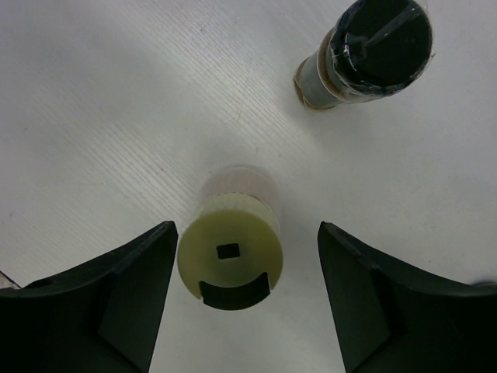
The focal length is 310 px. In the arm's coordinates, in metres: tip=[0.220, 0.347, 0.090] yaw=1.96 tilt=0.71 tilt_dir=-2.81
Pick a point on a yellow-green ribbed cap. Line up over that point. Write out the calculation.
Yellow-green ribbed cap: at (233, 252)
Where the gripper would land: (245, 228)
Offset right in the image ~ -0.006 m
Offset up in the image ~ -0.004 m
Image right, in the arm's axes = (cos(yaw), sin(yaw)) = (cos(1.96), sin(1.96)) = (-0.379, 0.925)
Image up, in the arm's axes = (-sin(yaw), cos(yaw)) = (-0.925, -0.379)
Move = offset right * image right + offset up * image up = -0.006 * (-0.379, 0.925) + (-0.004) * (-0.925, -0.379) = (0.006, -0.004) m
Goal = tip + move = (0.220, 0.347) + (0.006, -0.004) = (0.226, 0.343) m
Length of the move = sqrt(0.006**2 + (-0.004)**2) = 0.007 m
Lined up already (within 0.02 m)? 0.007 < 0.02, so yes
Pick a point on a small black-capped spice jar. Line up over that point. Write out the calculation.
Small black-capped spice jar: at (373, 50)
Where the gripper would land: (245, 228)
Offset right in the image ~ 0.052 m
Offset up in the image ~ 0.078 m
Image right, in the arm's axes = (cos(yaw), sin(yaw)) = (cos(1.96), sin(1.96)) = (-0.379, 0.925)
Image up, in the arm's axes = (-sin(yaw), cos(yaw)) = (-0.925, -0.379)
Move = offset right * image right + offset up * image up = 0.052 * (-0.379, 0.925) + 0.078 * (-0.925, -0.379) = (-0.092, 0.019) m
Goal = tip + move = (0.220, 0.347) + (-0.092, 0.019) = (0.128, 0.366) m
Length of the move = sqrt((-0.092)**2 + 0.019**2) = 0.094 m
Lined up already (within 0.02 m)? 0.094 >= 0.02, so no
